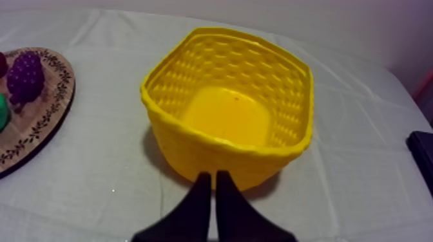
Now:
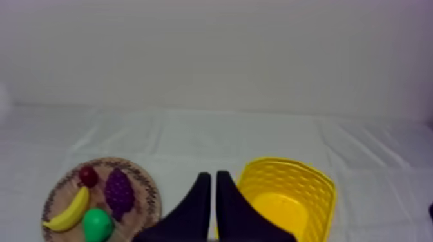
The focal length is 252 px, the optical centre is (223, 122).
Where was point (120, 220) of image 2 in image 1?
[20, 111]
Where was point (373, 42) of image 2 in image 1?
out of view
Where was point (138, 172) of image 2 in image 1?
[55, 58]
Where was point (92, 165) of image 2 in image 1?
[5, 57]
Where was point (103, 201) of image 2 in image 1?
[5, 92]
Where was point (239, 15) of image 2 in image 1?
out of view
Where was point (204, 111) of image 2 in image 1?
[145, 13]
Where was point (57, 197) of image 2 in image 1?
out of view
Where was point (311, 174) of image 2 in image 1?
[276, 57]
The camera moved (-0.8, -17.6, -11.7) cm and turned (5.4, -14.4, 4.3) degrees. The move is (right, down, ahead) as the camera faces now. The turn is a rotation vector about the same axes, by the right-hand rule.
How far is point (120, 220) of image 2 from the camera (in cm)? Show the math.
Same point in image 1: (20, 111)
Lens distortion: too large to triangulate
Estimated depth ≈ 47.2 cm
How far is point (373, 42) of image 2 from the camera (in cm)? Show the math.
Same point in image 1: out of view, so can't triangulate
Estimated depth ≈ 56.4 cm
